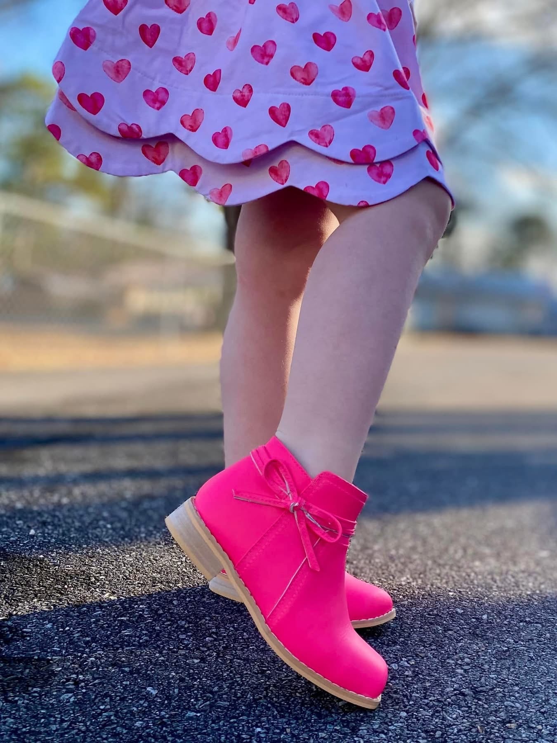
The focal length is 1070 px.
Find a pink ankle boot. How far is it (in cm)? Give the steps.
Pixel: (286, 563)
Edge pixels: (233, 465), (371, 708)
Size in pixels = sqrt((371 - 233)**2 + (708 - 465)**2) = 279 px
Real size ~ 17.8 cm
Depth = focal length * real size / size in pixels = 1070 * 17.8 / 279 = 68.3 cm
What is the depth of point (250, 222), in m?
0.799
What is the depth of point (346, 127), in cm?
68.3
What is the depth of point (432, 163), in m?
0.696
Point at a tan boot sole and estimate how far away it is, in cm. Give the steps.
Pixel: (220, 561)
Edge pixels: (171, 513), (368, 708)
Size in pixels = sqrt((368 - 171)**2 + (708 - 513)**2) = 277 px
Real size ~ 18.2 cm
Depth = focal length * real size / size in pixels = 1070 * 18.2 / 277 = 70.3 cm
